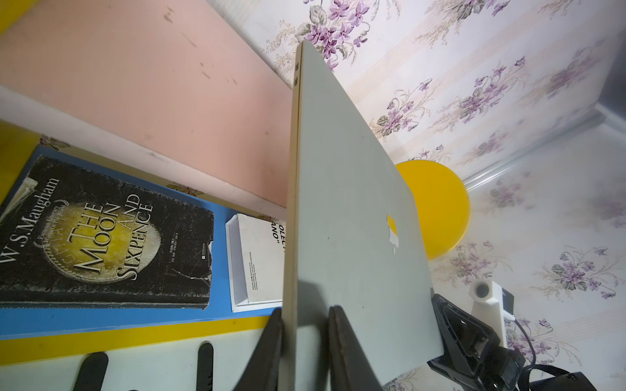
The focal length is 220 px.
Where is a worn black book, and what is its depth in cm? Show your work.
Pixel: (103, 242)
Edges: (106, 306), (107, 174)
Apparent span = sqrt((107 - 106)^2 + (306 - 174)^2) = 132 px
Physical span: about 15.6 cm
Distance from the camera = focal length * physical span / apparent span = 220 * 15.6 / 132 = 26.0 cm
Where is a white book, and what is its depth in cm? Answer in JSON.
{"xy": [255, 238], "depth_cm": 42.5}
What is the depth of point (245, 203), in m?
0.129
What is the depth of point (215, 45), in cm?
17.5
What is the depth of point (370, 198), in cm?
17.3
